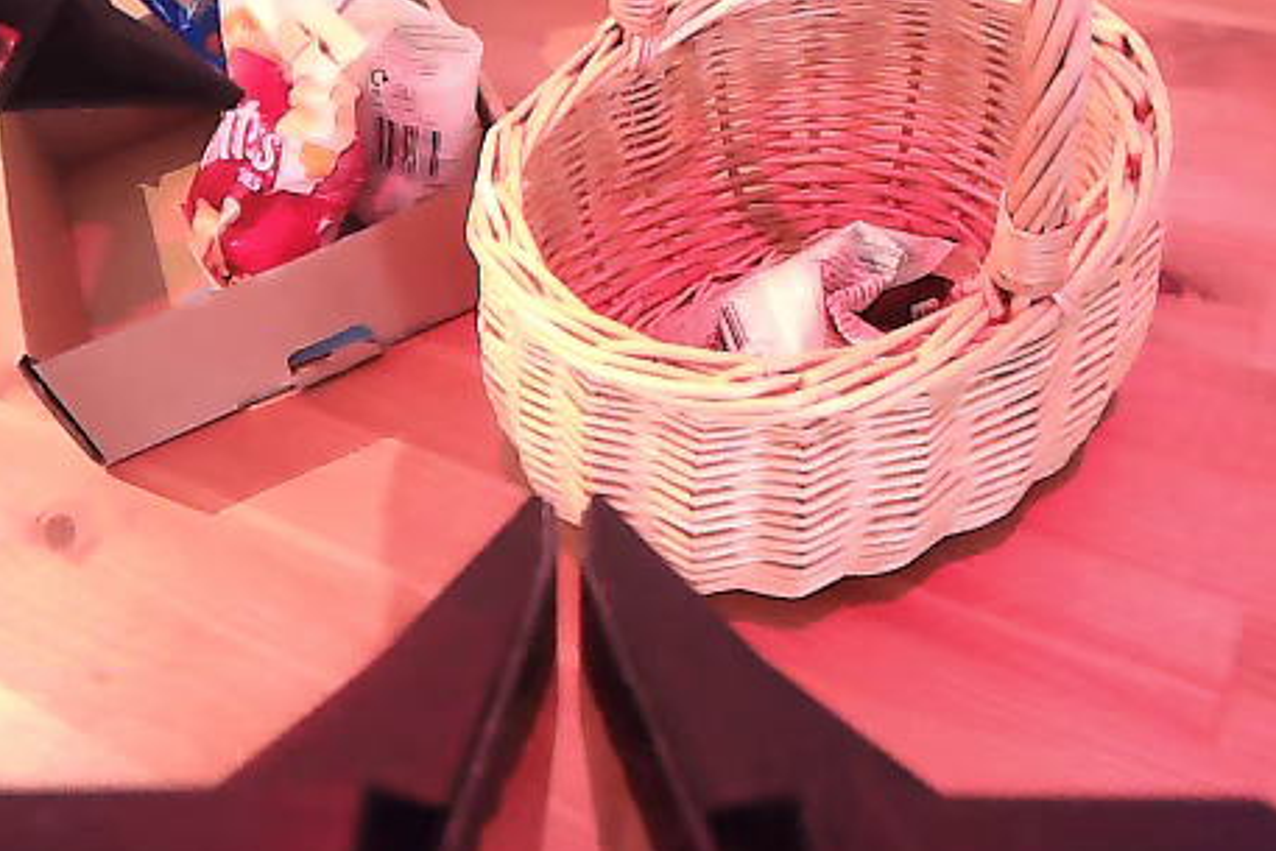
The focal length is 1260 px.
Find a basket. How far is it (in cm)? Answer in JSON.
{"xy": [805, 433], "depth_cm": 32.9}
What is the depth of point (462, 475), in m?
0.465
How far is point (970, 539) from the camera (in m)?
0.409
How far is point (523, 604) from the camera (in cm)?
10.4
